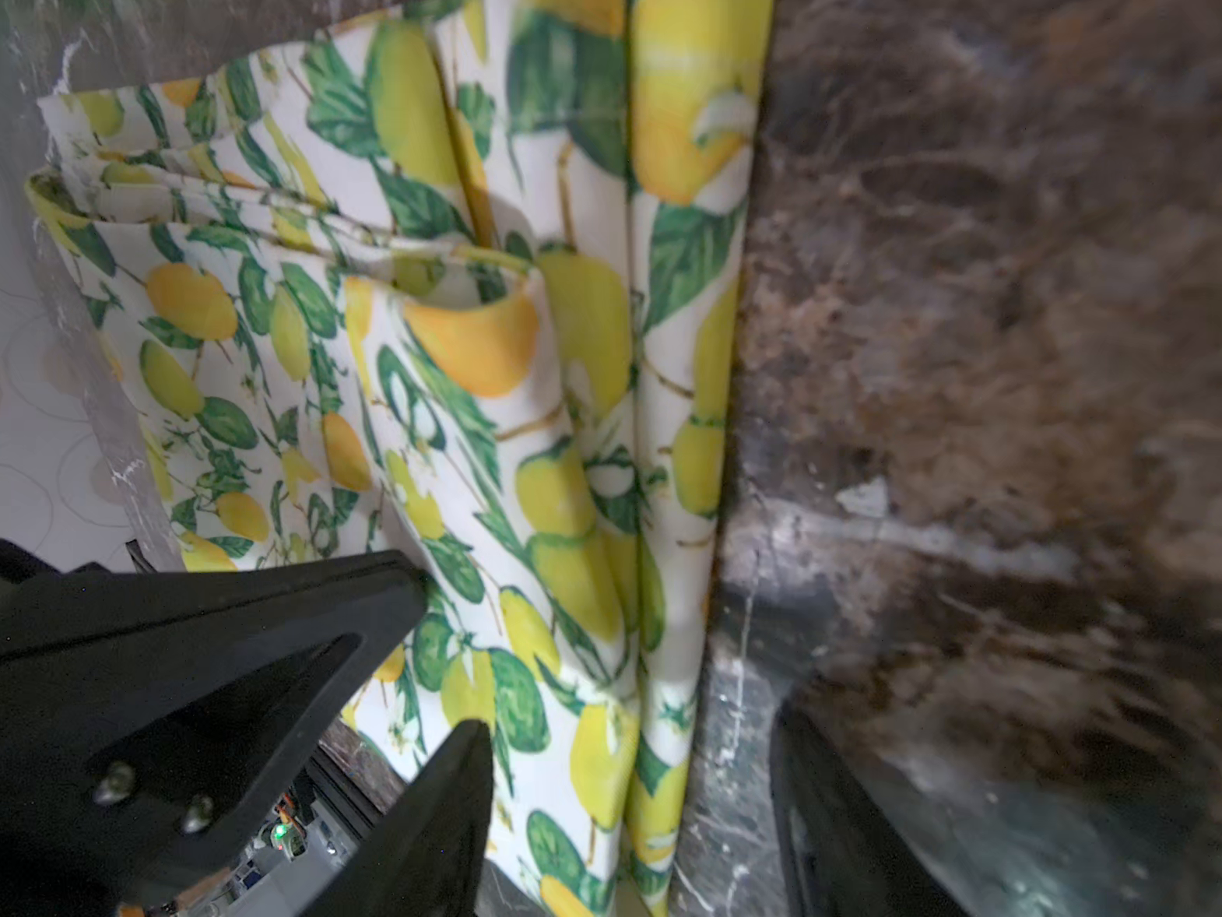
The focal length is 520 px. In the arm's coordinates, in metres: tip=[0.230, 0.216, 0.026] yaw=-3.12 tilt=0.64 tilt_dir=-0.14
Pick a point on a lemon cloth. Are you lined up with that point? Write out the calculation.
Lemon cloth: pixel (397, 237)
Spot straight below the gripper: (660, 714)
Gap right in the picture ~ -0.053 m
Gap up in the picture ~ 0.080 m
Picture right, in the arm's axes = (cos(yaw), sin(yaw)) = (cos(-3.12), sin(-3.12)) = (-1.000, -0.022)
Picture up, in the arm's axes = (-sin(yaw), cos(yaw)) = (0.022, -1.000)
Move = gap right * picture right + gap up * picture up = -0.053 * (-1.000, -0.022) + 0.080 * (0.022, -1.000) = (0.055, -0.079) m
Target = tip + move = (0.230, 0.216) + (0.055, -0.079) = (0.285, 0.137) m
Length of the move = sqrt(0.055**2 + (-0.079)**2) = 0.096 m
Lined up (within 0.02 m)? 0.096 >= 0.02, so no
